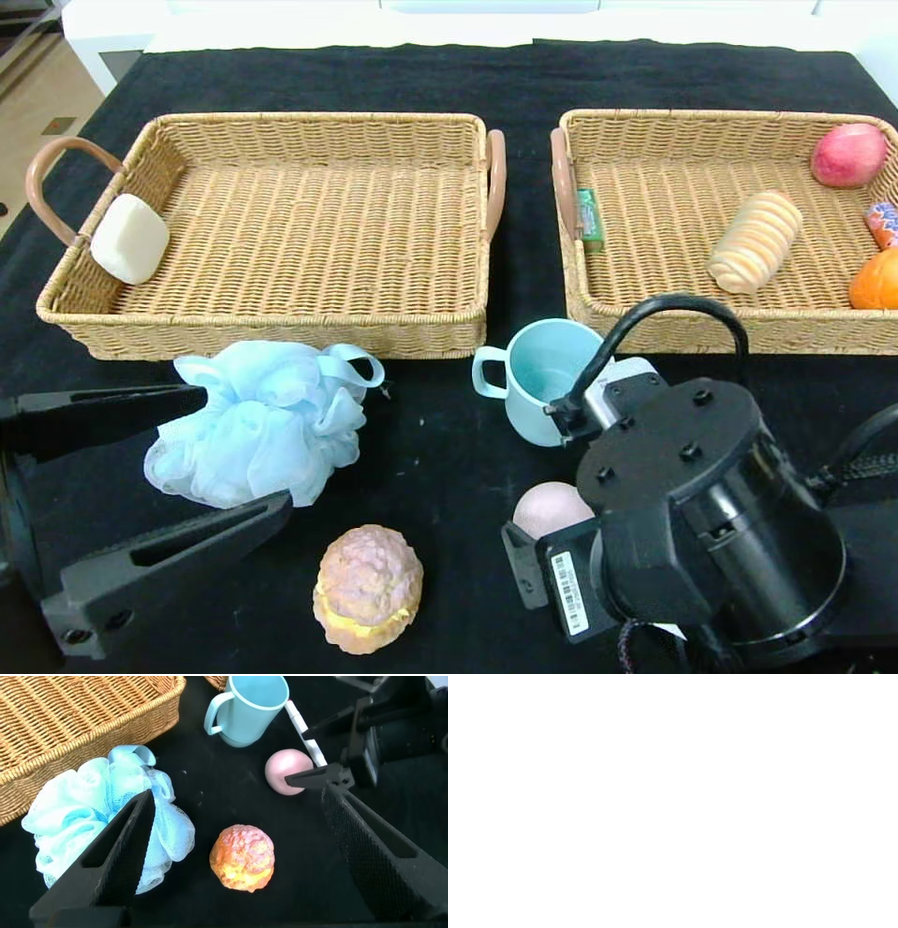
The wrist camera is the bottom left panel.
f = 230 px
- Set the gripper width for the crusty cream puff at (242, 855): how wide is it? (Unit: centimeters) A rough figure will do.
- Probably around 7 centimeters.
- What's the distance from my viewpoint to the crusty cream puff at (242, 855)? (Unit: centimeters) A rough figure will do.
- 24 centimeters, roughly.
